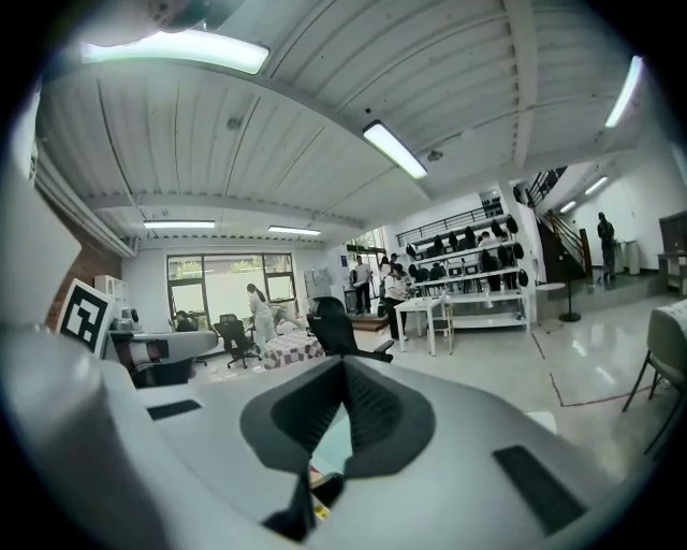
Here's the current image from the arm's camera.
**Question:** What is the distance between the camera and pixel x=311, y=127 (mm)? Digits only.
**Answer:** 1337

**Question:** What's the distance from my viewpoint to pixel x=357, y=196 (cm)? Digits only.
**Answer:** 292.3

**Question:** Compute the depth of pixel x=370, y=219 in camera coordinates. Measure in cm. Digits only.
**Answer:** 409.3

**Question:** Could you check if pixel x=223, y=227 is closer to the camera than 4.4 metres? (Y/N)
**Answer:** Y

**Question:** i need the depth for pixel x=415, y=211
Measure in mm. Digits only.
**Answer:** 3370

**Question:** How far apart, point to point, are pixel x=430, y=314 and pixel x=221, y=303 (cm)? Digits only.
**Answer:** 428.2

